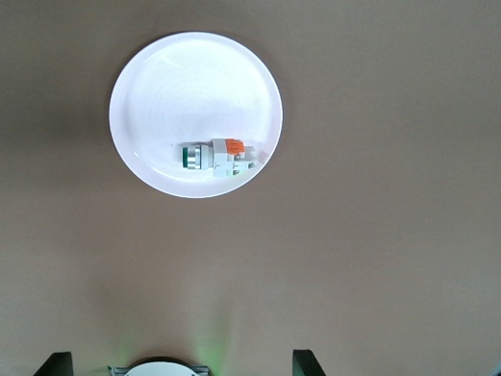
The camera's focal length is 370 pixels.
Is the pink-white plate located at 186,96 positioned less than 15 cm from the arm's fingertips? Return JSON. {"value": false}
